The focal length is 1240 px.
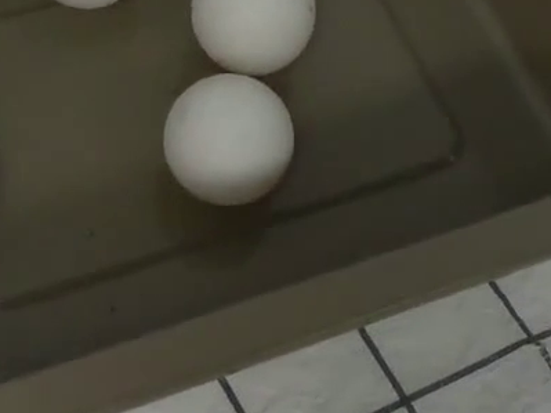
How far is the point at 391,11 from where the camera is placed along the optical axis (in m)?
0.45

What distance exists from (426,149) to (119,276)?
0.381 feet

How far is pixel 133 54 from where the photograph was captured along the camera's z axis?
1.386 feet

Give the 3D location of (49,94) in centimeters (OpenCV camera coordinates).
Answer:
(-7.4, -3.7, 40.9)

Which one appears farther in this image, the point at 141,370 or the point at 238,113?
the point at 238,113

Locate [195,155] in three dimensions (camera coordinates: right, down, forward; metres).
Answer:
(-0.024, -0.015, 0.378)

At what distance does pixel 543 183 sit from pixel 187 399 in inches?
5.82

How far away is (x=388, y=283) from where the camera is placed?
29.8 cm

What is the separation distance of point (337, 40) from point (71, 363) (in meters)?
0.21

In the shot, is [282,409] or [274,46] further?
[274,46]

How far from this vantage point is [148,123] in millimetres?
411

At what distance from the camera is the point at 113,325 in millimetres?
375

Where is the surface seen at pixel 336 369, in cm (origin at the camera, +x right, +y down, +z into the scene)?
(1.9, 5.0, 38.4)

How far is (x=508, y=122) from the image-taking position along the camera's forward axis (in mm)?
441

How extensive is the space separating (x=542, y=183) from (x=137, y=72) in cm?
14.2

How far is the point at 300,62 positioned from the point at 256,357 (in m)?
0.17

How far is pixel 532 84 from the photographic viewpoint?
0.45 meters

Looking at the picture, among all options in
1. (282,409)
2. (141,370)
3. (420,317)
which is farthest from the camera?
(420,317)

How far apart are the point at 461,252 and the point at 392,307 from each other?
23mm

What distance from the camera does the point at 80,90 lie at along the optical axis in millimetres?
412

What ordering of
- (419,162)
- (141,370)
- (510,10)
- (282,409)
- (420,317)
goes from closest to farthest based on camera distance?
(141,370) → (282,409) → (420,317) → (419,162) → (510,10)

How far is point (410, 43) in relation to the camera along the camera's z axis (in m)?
0.45

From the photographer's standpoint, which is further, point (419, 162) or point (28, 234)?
point (419, 162)
